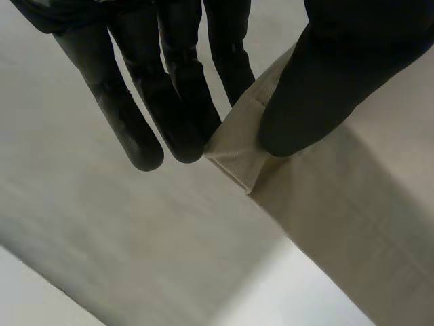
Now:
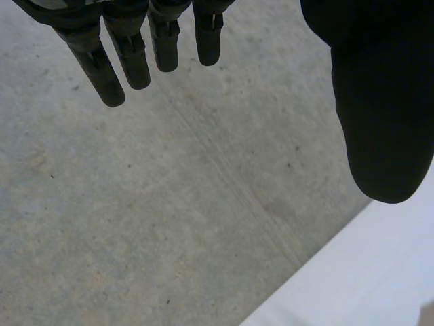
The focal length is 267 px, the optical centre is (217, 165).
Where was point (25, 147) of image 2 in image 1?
[119, 148]
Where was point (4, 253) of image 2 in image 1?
[131, 221]
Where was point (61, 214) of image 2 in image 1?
[159, 189]
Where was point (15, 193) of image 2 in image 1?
[124, 181]
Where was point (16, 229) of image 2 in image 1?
[133, 205]
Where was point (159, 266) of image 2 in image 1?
[231, 209]
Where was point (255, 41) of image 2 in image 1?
[270, 18]
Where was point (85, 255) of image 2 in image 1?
[182, 212]
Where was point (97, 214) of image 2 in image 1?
[183, 184]
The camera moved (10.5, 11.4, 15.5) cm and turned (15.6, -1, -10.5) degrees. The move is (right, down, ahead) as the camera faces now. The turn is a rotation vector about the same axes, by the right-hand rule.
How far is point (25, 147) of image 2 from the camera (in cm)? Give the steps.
In image 1: (119, 148)
Lens distortion: small
With the camera's turn undone = (119, 148) rotated by (-15.6, 1, 10.5) degrees = (121, 203)
Parallax in x = 121 - 25 = 96 px
Pixels from centre = 121 - 217 = -96 px
Depth = (focal length * move right - pixels from centre * move ahead) / parallax = (267 * 10.5 - (-96) * 15.5) / 96 = (2803.5 - (-1488)) / 96 = 4291.5 / 96 = 44.7 cm
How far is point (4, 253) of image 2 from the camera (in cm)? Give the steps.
In image 1: (131, 221)
Lens distortion: small
With the camera's turn undone = (131, 221) rotated by (-15.6, 1, 10.5) degrees = (112, 284)
Parallax in x = 112 - 4 = 108 px
Pixels from centre = 112 - 217 = -105 px
Depth = (focal length * move right - pixels from centre * move ahead) / parallax = (267 * 10.5 - (-105) * 15.5) / 108 = (2803.5 - (-1627.5)) / 108 = 4431 / 108 = 41.0 cm
